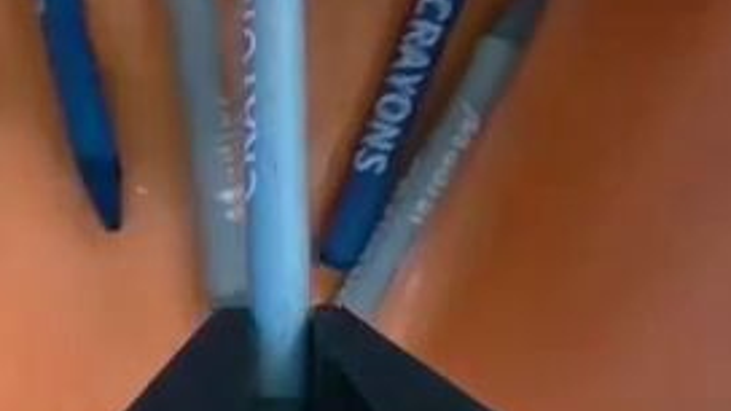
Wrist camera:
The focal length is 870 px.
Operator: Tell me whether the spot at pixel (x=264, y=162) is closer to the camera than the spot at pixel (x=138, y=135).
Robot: Yes.
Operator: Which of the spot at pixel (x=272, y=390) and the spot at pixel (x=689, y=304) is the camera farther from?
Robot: The spot at pixel (x=689, y=304).
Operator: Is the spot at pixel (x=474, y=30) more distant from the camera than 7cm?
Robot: Yes.
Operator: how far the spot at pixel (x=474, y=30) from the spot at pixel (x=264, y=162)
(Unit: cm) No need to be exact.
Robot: 8cm
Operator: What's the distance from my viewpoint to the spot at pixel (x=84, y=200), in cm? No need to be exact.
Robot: Depth: 15cm.
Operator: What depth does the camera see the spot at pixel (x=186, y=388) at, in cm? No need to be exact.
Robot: The spot at pixel (x=186, y=388) sits about 8cm away.
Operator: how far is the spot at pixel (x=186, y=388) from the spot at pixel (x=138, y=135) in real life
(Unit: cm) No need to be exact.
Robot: roughly 8cm
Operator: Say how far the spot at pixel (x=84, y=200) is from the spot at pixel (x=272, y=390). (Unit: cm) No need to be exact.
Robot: My estimate is 7cm.
